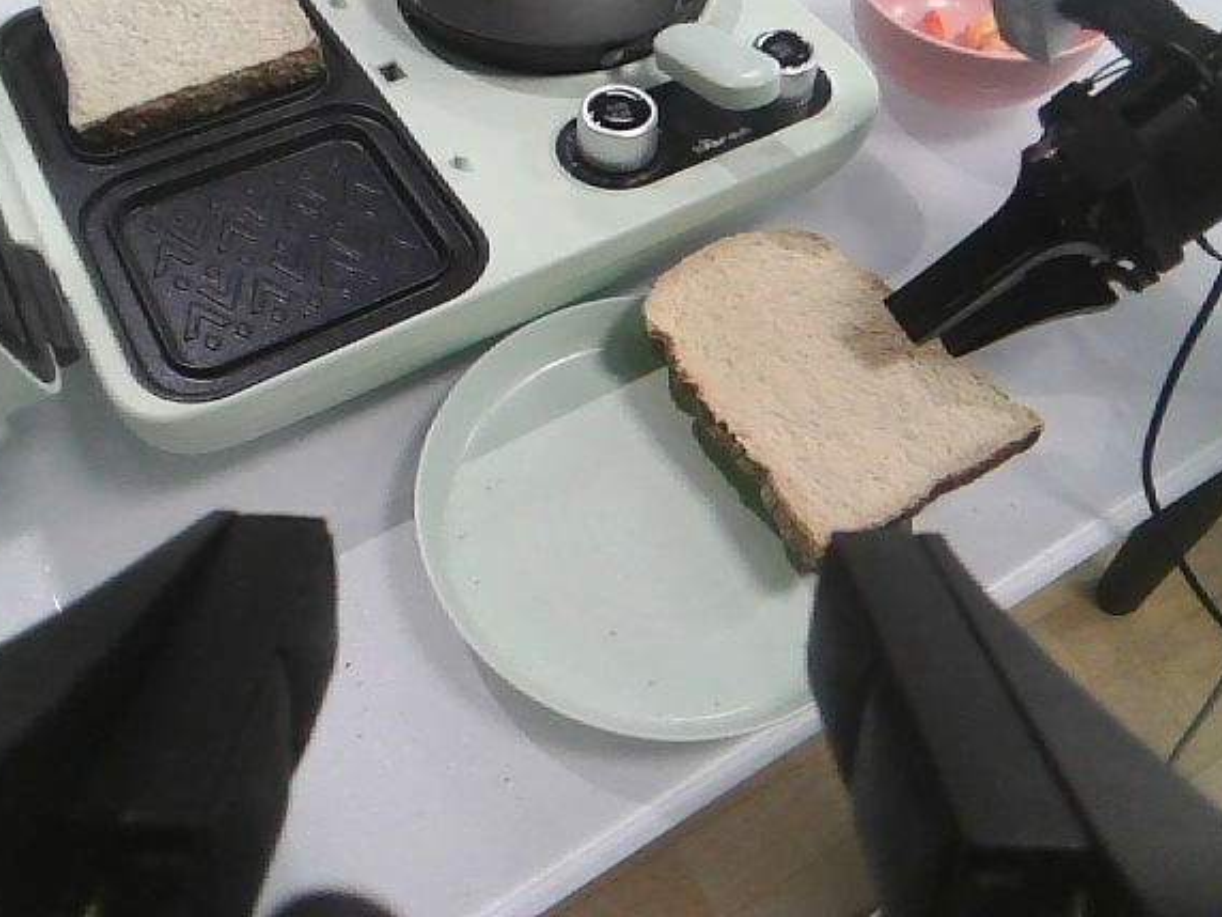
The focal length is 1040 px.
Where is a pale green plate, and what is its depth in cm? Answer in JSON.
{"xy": [599, 563], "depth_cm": 38.6}
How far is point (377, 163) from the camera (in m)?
0.438
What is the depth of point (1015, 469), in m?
0.425
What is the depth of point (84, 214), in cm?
41.5
